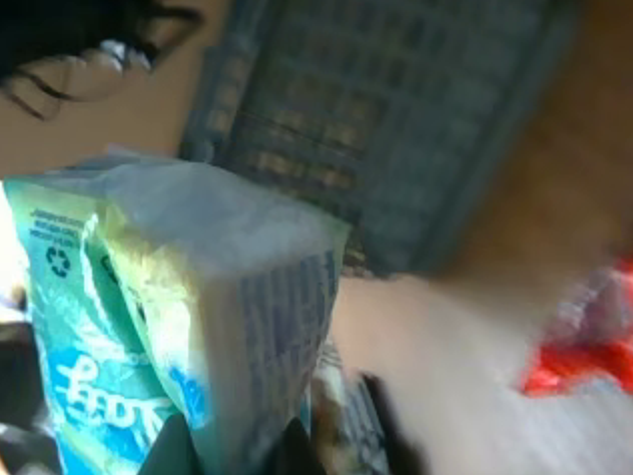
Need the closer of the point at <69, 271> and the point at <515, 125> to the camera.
the point at <69, 271>
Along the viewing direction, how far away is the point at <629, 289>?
approx. 42.1 cm
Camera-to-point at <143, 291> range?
approx. 8.7 cm
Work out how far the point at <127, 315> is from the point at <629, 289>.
approx. 38.9 cm
